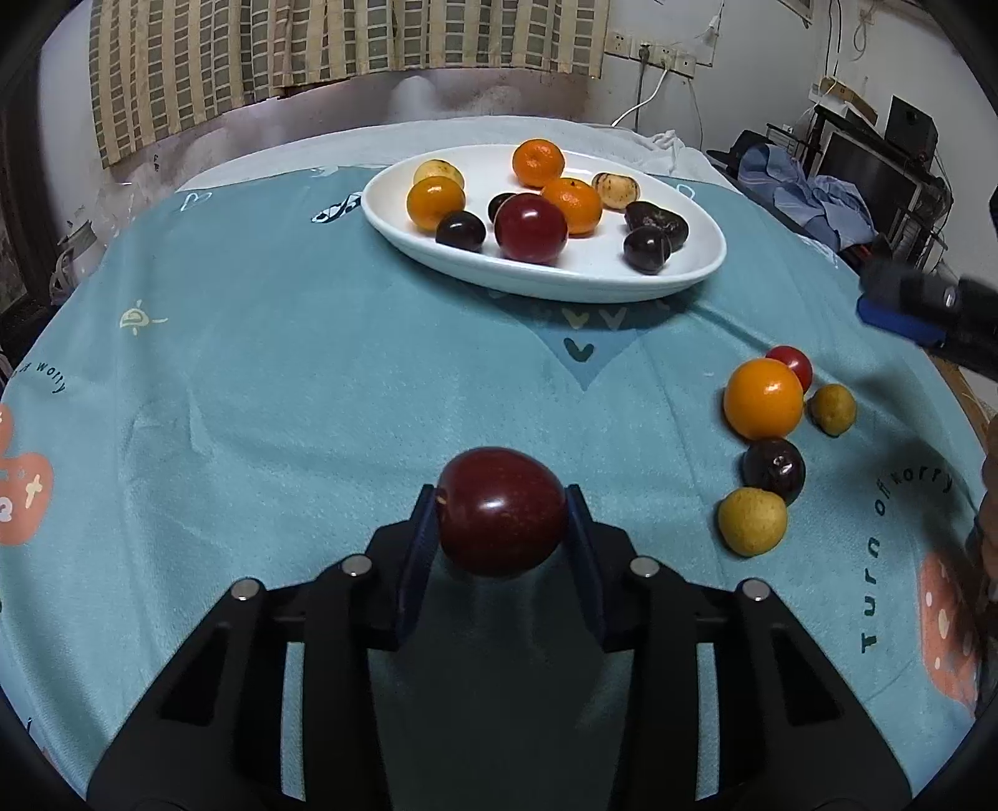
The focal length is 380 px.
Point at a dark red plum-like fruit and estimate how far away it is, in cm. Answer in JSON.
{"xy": [502, 511], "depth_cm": 9.7}
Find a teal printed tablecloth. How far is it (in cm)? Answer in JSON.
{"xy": [280, 406], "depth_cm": 14.8}
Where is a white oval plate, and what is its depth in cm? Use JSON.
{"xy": [561, 287], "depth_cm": 16.8}
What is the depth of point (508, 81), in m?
0.81
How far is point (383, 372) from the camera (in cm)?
16.4
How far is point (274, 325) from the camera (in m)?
0.18
